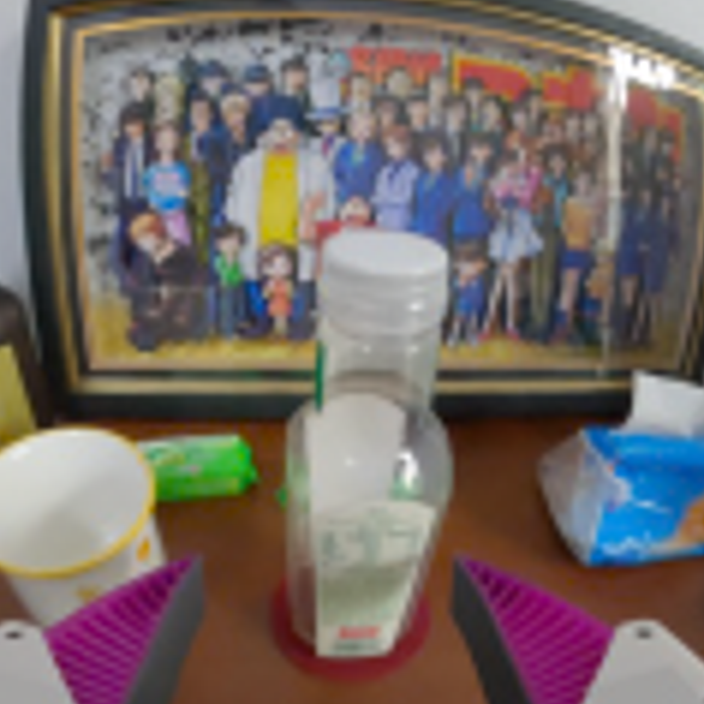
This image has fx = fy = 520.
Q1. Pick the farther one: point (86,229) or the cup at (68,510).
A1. point (86,229)

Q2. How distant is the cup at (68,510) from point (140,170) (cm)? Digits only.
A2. 23.5

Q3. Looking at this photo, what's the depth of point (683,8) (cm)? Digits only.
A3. 34.8

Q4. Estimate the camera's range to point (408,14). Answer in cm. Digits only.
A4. 31.4

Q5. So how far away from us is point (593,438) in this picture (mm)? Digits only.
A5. 293

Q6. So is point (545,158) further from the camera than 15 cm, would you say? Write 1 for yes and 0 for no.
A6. 1

